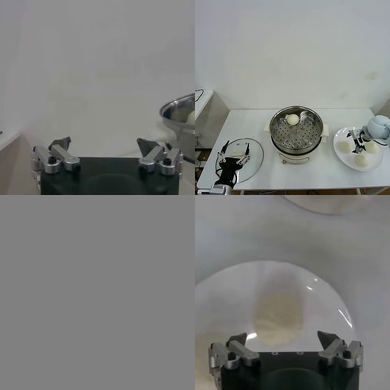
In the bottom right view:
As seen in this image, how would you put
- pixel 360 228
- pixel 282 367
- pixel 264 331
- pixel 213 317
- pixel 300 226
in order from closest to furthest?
pixel 282 367 < pixel 213 317 < pixel 264 331 < pixel 300 226 < pixel 360 228

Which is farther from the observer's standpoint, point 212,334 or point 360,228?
point 360,228

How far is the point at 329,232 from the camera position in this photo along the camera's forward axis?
317mm

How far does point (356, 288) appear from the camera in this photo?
0.337 metres

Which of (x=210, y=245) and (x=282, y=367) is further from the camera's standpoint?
(x=210, y=245)

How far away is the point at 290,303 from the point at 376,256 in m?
0.199

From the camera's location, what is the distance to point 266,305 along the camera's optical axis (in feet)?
0.877

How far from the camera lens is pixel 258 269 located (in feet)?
0.803

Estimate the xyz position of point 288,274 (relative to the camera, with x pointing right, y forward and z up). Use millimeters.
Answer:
(-7, 264, 27)

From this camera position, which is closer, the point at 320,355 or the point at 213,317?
the point at 320,355

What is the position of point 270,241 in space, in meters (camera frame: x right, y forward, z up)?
(-0.036, 0.278, 0.081)

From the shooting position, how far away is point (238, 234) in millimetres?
260

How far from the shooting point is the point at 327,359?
0.494 ft

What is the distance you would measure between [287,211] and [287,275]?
0.360 ft

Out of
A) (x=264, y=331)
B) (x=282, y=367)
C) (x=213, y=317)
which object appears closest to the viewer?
(x=282, y=367)

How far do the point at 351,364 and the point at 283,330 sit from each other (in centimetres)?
14.6

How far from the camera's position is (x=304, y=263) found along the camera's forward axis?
11.76 inches

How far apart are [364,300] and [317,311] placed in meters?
0.108

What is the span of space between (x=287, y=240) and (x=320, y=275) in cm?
8.3

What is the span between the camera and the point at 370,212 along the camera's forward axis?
34.8 cm

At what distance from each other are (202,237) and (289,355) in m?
0.204

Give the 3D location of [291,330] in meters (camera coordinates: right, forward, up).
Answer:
(-0.003, 0.285, -0.063)

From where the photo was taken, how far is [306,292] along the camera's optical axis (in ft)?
0.926
